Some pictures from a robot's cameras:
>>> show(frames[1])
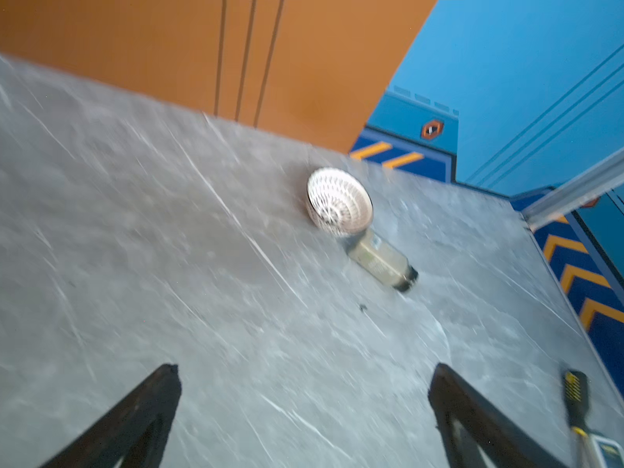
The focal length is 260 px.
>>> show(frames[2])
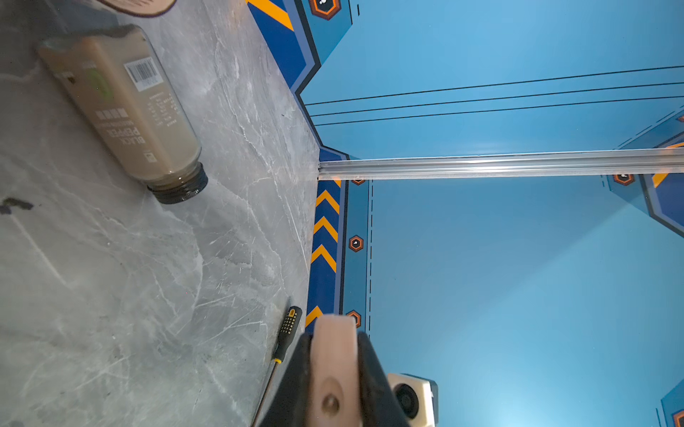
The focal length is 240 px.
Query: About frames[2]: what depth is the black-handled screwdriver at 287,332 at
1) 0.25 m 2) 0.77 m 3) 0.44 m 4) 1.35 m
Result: 3
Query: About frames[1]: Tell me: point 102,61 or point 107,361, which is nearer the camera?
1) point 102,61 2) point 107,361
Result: 2
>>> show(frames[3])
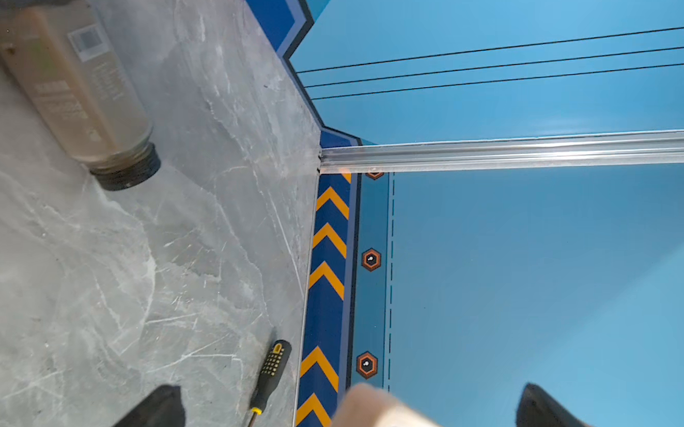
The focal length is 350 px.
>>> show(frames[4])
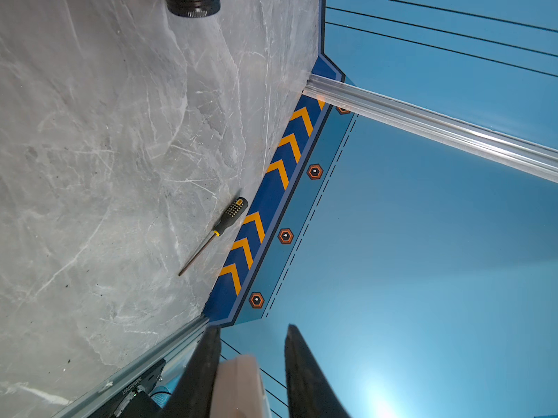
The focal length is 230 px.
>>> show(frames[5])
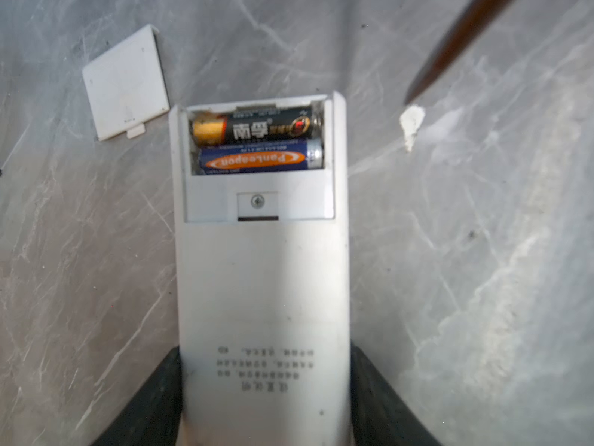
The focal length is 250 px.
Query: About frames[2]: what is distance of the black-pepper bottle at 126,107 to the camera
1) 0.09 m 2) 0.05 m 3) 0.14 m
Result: 3
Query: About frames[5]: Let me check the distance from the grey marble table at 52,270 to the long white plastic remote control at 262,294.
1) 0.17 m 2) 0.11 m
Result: 1
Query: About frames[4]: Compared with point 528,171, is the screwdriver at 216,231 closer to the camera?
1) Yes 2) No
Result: 1
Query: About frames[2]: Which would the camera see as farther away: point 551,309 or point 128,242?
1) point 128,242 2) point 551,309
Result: 2
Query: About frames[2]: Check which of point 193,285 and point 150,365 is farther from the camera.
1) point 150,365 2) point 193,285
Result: 2
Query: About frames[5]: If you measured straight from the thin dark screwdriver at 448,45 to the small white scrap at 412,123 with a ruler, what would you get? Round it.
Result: 0.02 m
